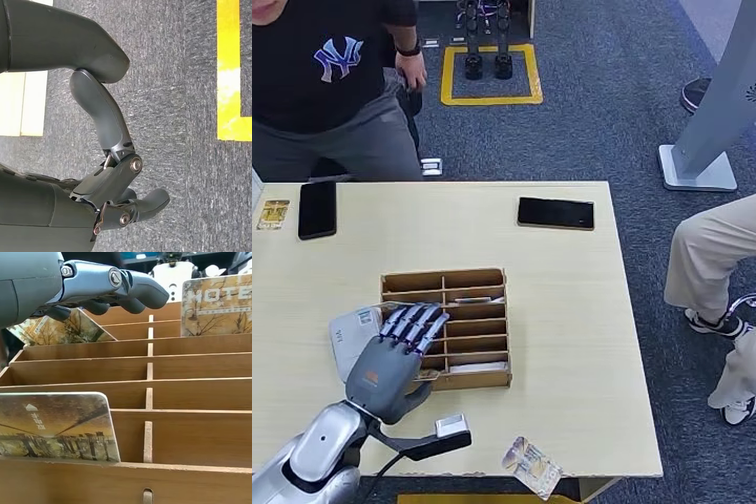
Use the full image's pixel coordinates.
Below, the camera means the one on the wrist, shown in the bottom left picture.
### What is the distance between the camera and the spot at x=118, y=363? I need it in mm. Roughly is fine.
144 millimeters.

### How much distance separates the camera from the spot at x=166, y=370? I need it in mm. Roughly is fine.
I'd say 144 millimeters.

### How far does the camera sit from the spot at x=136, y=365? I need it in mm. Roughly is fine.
The camera is 143 millimeters from the spot at x=136, y=365.

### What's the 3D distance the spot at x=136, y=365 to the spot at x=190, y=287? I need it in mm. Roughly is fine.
I get 57 millimeters.

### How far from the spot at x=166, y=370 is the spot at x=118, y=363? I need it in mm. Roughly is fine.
Around 27 millimeters, point to point.

